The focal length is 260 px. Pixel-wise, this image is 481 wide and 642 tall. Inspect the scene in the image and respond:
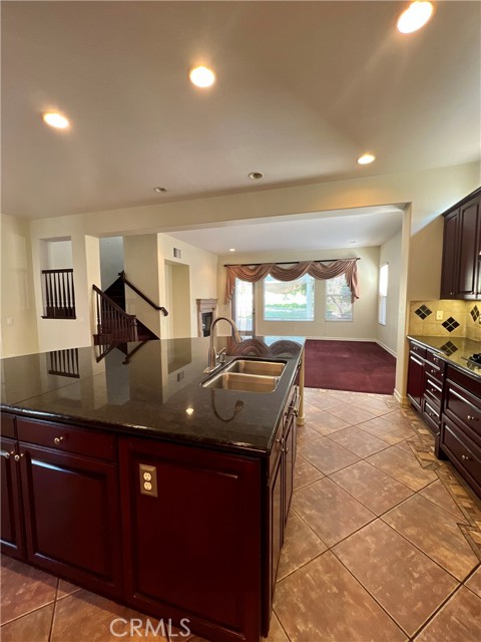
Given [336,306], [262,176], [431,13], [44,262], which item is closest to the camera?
[431,13]

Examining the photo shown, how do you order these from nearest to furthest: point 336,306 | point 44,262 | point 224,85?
point 224,85
point 44,262
point 336,306

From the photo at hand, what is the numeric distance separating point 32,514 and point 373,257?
8.29 metres

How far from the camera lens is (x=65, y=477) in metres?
1.09

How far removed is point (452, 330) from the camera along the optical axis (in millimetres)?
3059

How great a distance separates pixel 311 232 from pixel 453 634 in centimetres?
572

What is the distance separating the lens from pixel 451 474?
6.60 ft

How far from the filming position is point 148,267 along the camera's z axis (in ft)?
17.4

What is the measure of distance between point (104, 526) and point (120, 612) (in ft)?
1.43

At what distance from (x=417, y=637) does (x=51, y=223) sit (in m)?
6.16

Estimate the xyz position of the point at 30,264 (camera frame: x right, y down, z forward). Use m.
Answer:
(-3.91, -1.06, 4.86)

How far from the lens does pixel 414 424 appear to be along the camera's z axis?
110 inches

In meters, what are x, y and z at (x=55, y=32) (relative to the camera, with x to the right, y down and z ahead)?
(-1.01, -1.58, 1.42)

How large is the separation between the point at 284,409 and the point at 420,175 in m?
3.35

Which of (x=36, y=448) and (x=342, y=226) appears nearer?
(x=36, y=448)

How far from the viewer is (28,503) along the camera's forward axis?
1173 mm

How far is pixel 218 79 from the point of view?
172 centimetres

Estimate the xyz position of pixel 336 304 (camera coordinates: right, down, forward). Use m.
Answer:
(2.96, -0.51, 8.06)

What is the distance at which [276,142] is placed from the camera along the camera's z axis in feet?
7.94

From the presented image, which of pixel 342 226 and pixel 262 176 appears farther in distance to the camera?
pixel 342 226

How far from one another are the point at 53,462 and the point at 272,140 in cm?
281

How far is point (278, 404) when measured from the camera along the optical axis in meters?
1.10

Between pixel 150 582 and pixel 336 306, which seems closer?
pixel 150 582
